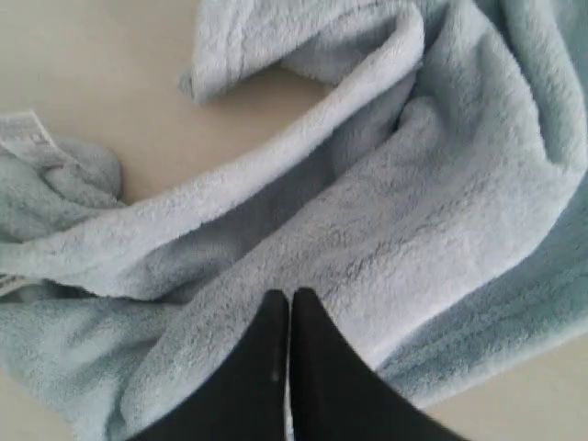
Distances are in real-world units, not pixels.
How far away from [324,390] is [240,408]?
0.046 ft

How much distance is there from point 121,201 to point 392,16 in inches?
6.50

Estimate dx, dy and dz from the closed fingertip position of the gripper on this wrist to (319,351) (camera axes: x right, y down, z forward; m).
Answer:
(0.006, -0.004, -0.035)

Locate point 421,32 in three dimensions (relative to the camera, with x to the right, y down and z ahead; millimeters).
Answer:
(52, -68, 183)

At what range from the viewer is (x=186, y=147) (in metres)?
0.240

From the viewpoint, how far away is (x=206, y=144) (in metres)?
0.237

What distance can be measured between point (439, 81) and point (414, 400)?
0.137m

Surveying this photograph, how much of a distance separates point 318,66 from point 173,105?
82 mm

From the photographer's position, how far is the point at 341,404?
2.67 inches

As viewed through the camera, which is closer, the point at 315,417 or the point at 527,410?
the point at 315,417

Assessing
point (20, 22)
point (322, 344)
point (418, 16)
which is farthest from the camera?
point (20, 22)

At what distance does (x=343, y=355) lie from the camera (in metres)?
0.084

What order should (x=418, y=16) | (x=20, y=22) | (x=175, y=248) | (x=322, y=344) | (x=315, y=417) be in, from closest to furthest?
(x=315, y=417)
(x=322, y=344)
(x=418, y=16)
(x=175, y=248)
(x=20, y=22)

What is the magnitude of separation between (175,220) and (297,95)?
9.1cm

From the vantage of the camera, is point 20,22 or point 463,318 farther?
point 20,22

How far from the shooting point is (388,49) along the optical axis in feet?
0.598

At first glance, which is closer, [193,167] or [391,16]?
[391,16]

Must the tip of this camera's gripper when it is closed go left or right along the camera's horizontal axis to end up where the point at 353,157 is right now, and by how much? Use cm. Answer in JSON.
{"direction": "right", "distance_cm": 2.8}

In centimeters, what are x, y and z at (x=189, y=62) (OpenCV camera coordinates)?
(-5.5, -7.4, 24.2)

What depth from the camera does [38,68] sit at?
0.875 feet

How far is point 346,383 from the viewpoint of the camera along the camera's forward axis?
0.074m

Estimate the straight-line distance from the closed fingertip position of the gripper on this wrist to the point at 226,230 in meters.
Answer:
0.104

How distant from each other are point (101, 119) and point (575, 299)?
9.70 inches

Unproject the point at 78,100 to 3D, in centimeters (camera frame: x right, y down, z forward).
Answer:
(-12.1, -5.7, 25.8)

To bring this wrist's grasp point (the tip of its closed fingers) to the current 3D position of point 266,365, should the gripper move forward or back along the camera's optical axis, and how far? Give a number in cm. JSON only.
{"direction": "back", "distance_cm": 4.0}

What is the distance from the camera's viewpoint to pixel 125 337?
0.666 ft

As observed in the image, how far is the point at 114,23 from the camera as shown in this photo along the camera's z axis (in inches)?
10.13
